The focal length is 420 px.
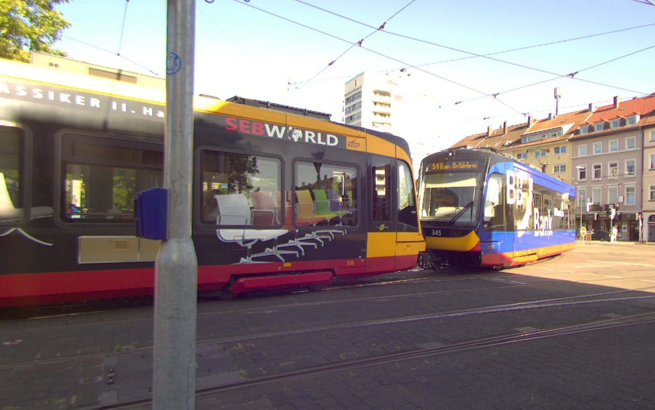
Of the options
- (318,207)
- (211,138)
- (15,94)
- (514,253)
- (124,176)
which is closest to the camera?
(15,94)

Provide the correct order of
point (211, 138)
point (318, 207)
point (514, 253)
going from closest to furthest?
point (211, 138)
point (318, 207)
point (514, 253)

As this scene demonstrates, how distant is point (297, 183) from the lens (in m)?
7.91

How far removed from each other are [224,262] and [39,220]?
2.53 metres

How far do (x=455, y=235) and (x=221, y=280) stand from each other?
6.30 metres

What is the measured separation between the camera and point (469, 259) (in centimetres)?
1195

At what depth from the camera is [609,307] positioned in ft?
21.5

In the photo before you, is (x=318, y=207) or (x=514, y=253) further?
(x=514, y=253)

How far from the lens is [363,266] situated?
8.69 metres

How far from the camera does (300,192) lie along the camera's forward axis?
7.92m

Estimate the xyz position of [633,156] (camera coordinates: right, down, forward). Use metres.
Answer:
(40.21, -6.11, 52.84)

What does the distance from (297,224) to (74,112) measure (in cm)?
372

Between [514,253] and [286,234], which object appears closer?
[286,234]

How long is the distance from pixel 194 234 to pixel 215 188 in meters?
0.79

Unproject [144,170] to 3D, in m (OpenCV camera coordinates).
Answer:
(-2.71, -0.49, 6.56)

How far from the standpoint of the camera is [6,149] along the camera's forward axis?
7.60 metres

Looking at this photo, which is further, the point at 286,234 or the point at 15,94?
the point at 286,234

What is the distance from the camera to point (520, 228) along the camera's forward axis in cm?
1243

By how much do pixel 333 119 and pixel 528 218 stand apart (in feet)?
27.5

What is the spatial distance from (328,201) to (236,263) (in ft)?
6.95

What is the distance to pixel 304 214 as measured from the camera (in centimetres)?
797

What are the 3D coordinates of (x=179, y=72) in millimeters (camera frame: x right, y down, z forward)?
(-608, -525, 1827)

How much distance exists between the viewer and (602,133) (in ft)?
186
